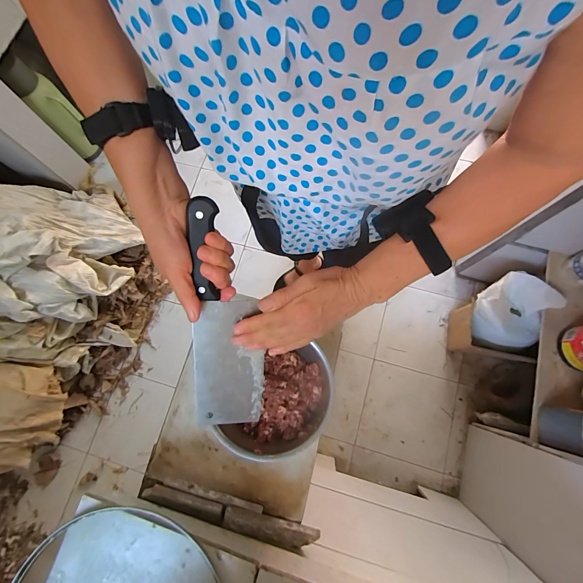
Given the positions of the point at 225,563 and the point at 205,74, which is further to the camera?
the point at 225,563

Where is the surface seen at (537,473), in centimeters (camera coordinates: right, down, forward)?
(60.7, 44.9, 76.7)

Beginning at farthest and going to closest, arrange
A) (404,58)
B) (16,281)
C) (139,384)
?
(139,384)
(16,281)
(404,58)

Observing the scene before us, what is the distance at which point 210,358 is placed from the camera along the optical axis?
0.384m

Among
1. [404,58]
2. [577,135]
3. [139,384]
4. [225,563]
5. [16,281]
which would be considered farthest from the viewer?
[139,384]

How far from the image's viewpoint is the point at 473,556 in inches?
25.72

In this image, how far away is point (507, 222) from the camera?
0.275 metres

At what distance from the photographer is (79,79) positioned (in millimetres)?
268

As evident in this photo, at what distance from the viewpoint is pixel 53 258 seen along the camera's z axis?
3.466 feet

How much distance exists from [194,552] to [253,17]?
0.559 metres

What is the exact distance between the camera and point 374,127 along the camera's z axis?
0.637 feet

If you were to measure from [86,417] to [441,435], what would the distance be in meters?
1.358

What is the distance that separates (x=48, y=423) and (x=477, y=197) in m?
1.436

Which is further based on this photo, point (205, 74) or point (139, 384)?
point (139, 384)

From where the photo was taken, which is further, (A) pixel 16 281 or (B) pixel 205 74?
(A) pixel 16 281

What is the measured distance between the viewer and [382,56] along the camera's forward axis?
15.9 centimetres

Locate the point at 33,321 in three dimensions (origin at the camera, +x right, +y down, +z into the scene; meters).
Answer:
(-0.913, 0.105, 1.100)

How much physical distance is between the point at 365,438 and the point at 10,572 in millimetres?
1464

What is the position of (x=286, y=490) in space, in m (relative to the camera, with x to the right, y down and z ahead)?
(-0.008, 0.325, 0.509)

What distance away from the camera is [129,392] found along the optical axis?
1249mm

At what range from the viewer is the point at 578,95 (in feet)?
0.604

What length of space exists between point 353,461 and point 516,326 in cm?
68.4

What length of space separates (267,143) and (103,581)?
571 mm
